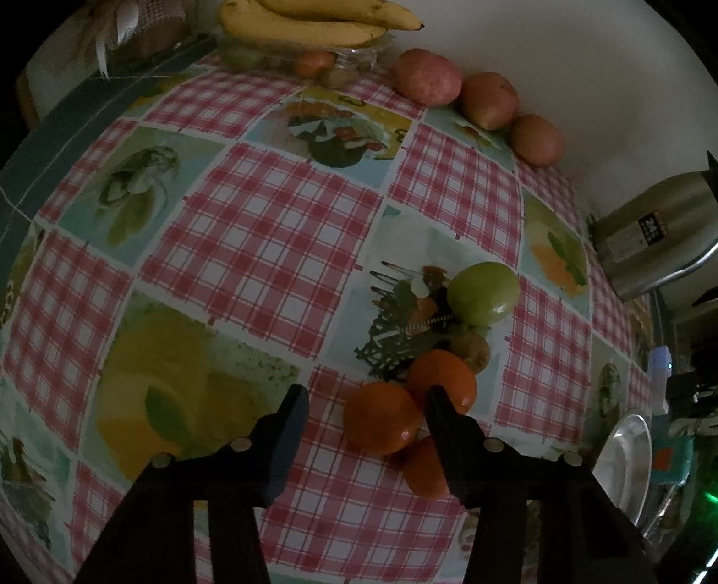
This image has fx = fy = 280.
**Where along the depth axis is point (206, 402), counting from the camera?**
12.3 cm.

**What distance separates point (304, 361) from point (538, 183)?**
32.7 cm.

**How far into the scene is point (304, 361), counting from the camera?**
14.4 cm.

**How far is point (206, 402) to point (356, 196)?**
15.9 cm.

**Give me the range from the camera to point (398, 348).**
16.0 cm.

